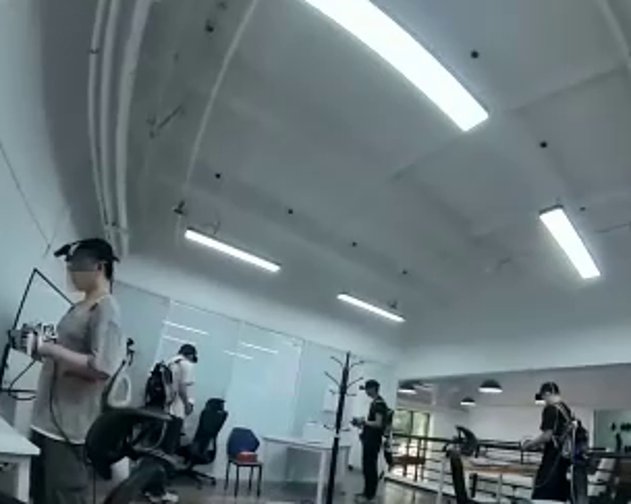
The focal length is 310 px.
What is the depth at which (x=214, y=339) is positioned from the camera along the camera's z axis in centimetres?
461.0

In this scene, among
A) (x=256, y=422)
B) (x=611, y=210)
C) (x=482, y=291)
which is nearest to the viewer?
(x=611, y=210)

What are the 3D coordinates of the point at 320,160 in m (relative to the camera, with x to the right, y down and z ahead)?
(0.036, -1.011, 3.680)

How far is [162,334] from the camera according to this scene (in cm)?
432.8

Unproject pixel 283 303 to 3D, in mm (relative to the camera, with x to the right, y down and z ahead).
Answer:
(-544, 835, 5325)

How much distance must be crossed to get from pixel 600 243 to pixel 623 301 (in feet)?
2.712

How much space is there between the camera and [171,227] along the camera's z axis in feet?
16.126

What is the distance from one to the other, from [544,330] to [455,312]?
1717 mm

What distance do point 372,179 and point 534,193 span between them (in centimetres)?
180.9

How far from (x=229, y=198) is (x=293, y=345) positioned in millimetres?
2427

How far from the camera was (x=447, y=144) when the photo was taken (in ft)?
9.604

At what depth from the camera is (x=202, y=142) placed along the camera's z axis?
12.486ft

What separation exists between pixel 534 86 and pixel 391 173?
5.630ft

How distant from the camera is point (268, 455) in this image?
4.125m

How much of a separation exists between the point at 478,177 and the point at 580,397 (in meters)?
3.545

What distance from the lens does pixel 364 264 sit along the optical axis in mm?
5034

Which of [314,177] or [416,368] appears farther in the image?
[416,368]

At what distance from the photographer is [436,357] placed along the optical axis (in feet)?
16.038

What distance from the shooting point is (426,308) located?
567.8cm

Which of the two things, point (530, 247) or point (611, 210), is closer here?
point (611, 210)

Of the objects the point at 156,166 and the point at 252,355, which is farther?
the point at 252,355

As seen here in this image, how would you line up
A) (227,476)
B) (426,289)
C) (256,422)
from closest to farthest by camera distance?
1. (227,476)
2. (256,422)
3. (426,289)

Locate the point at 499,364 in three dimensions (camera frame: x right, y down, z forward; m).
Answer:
(2.677, 1.564, 3.876)
